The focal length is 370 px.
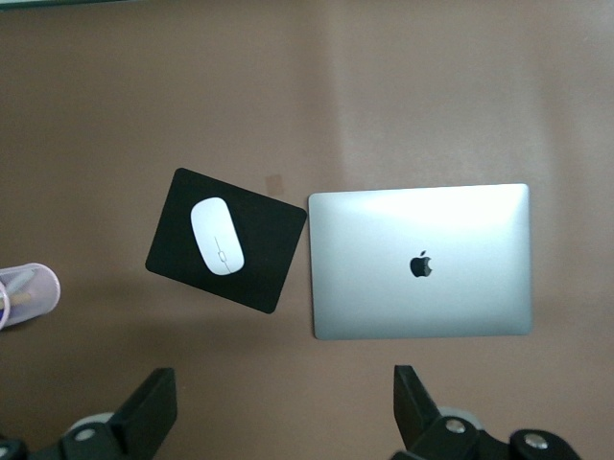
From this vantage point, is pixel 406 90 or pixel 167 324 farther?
pixel 167 324

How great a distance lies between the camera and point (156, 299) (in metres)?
0.559

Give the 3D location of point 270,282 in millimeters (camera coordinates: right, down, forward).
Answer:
(-58, 70, 544)

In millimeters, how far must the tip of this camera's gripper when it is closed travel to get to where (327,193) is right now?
382

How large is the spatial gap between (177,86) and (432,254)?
44.0cm

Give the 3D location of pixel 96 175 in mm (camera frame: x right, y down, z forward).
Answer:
(-322, -88, 557)

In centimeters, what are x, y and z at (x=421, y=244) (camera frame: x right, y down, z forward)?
(15.6, 1.5, 52.0)

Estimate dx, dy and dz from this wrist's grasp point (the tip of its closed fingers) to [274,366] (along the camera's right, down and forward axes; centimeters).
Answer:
(-4.2, 13.4, 38.5)

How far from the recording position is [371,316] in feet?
1.736

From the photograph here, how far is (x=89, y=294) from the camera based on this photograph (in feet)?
1.858

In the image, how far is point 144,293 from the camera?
0.560 meters

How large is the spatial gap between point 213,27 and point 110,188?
0.925ft

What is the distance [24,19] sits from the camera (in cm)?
55.5

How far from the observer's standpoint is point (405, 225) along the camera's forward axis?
1.706ft

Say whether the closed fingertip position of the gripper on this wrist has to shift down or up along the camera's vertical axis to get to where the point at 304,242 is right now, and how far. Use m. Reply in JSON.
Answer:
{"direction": "up", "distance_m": 0.049}

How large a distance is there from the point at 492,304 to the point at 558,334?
10.4cm

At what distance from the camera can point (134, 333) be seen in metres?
0.564

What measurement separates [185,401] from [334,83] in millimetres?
520

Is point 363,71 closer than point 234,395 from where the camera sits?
Yes

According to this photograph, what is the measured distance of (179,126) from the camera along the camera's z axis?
54.5 cm

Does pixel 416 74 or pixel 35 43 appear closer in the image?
pixel 416 74

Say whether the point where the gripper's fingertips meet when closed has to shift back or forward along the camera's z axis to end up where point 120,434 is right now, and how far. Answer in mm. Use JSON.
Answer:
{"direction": "back", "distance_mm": 53}

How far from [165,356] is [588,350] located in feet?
2.006

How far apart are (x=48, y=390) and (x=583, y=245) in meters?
0.825

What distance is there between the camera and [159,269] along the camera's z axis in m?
0.556
